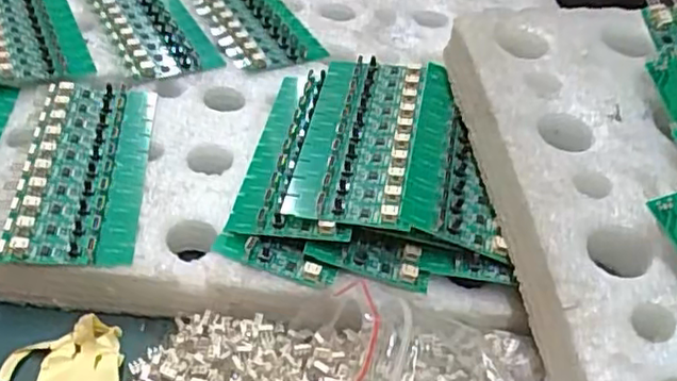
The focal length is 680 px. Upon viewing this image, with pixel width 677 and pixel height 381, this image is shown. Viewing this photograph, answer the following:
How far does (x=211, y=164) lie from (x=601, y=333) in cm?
21.9

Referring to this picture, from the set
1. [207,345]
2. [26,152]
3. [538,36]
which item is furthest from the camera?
[538,36]

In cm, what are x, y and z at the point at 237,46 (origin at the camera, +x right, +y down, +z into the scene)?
(-6.9, -9.7, 46.5)

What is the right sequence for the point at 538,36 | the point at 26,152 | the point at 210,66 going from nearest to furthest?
the point at 26,152 < the point at 538,36 < the point at 210,66

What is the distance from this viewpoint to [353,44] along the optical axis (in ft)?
1.655

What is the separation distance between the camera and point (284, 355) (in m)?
0.318

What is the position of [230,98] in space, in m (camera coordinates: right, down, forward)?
(-0.069, -0.058, 0.432)

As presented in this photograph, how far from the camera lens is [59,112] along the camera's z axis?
1.276 feet

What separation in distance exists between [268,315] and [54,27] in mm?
259

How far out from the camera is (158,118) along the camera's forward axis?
0.402 meters

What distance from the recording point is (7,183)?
0.343 meters

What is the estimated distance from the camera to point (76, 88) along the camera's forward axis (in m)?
0.409

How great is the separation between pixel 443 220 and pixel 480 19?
13.4cm

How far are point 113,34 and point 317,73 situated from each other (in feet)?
0.465

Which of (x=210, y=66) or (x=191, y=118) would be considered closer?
(x=191, y=118)

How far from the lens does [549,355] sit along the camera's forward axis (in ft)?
0.953

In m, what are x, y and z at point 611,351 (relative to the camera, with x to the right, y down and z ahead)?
(0.104, 0.062, 0.264)

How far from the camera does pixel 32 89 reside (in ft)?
1.312

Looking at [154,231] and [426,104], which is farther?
[426,104]

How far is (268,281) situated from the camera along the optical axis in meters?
0.327

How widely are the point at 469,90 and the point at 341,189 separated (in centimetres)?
9.4

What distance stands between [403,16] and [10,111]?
0.957 ft

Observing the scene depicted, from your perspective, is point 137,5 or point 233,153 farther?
point 137,5
